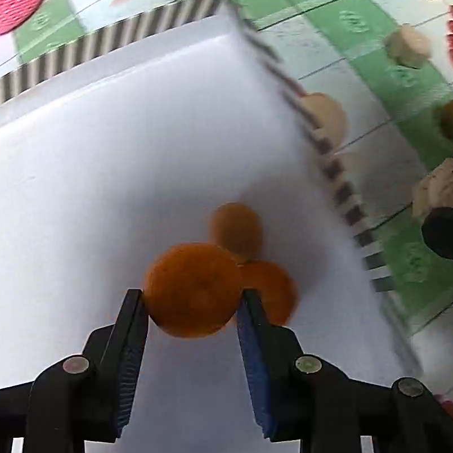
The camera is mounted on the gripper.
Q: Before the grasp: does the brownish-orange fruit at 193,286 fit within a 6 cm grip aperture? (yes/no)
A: Yes.
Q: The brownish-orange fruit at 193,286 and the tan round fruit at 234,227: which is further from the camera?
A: The tan round fruit.
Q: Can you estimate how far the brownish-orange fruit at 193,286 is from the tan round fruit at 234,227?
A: 5.5 cm.
